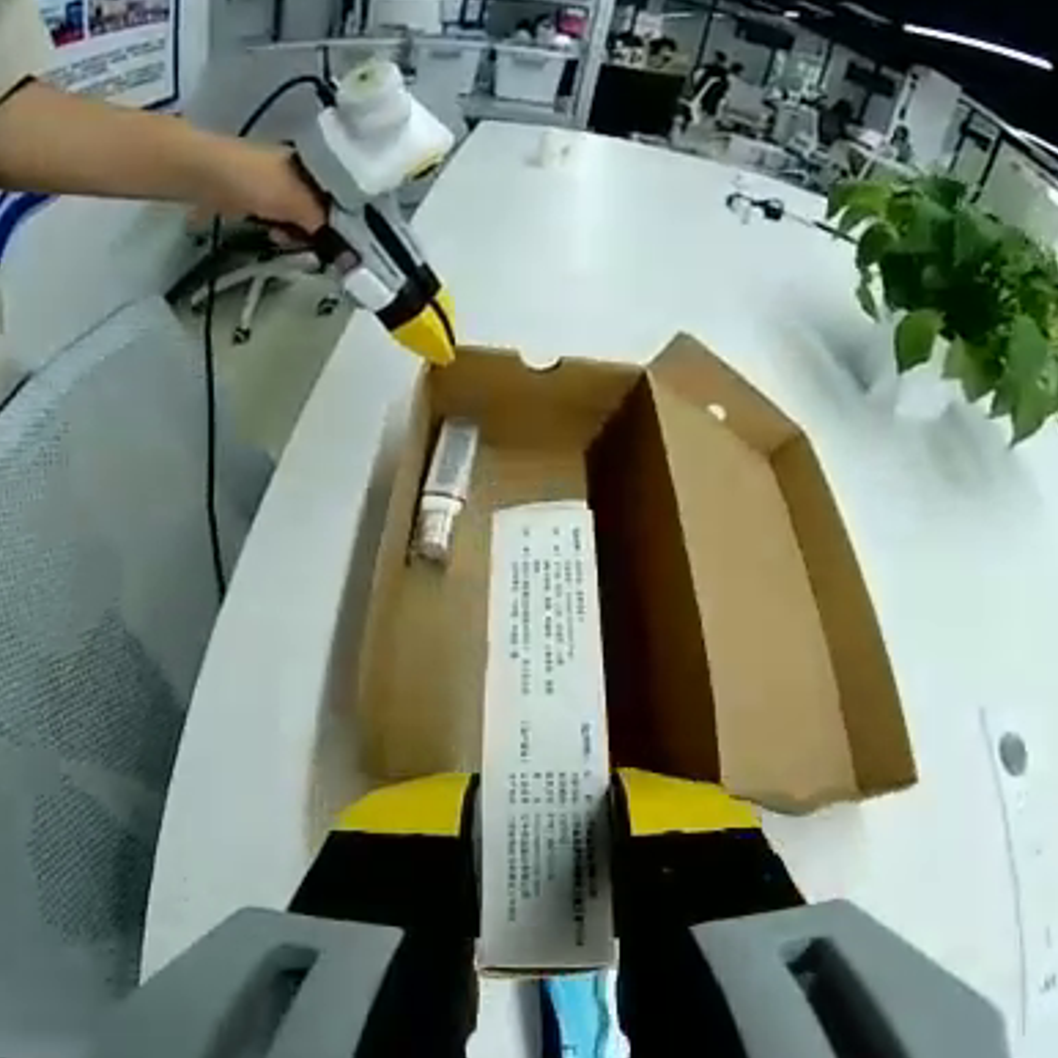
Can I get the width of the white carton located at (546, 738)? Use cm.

About 2.5 centimetres

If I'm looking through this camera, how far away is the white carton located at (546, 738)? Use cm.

About 11.6 centimetres

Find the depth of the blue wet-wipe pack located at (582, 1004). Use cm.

About 18.8 centimetres

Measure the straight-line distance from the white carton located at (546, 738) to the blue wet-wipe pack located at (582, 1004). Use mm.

About 182 millimetres

